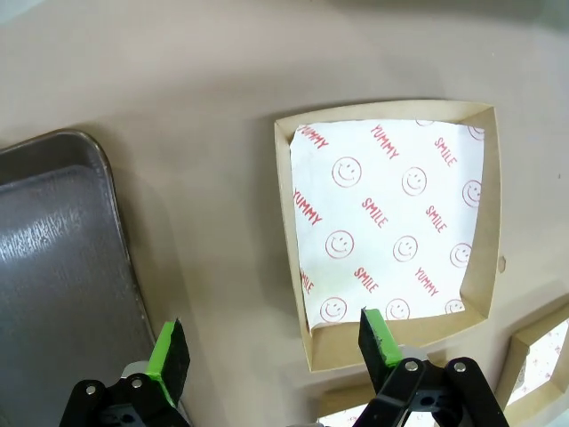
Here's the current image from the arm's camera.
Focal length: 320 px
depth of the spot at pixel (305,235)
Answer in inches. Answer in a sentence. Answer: The spot at pixel (305,235) appears at a camera distance of 7.5 in.
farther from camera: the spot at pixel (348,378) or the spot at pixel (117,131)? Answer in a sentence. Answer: Depth comparison of the spot at pixel (348,378) and the spot at pixel (117,131): the farther is the spot at pixel (348,378).
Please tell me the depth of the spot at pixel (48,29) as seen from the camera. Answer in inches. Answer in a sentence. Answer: The distance from the camera to the spot at pixel (48,29) is 5.7 in.
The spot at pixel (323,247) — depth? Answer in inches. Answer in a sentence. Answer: In camera coordinates, the spot at pixel (323,247) has a depth of 7.7 in.
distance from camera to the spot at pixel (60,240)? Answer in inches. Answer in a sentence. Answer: The spot at pixel (60,240) is at a depth of 6.8 in.
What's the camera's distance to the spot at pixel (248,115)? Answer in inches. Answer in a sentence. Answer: Looking through the camera, the spot at pixel (248,115) is about 6.8 in away.
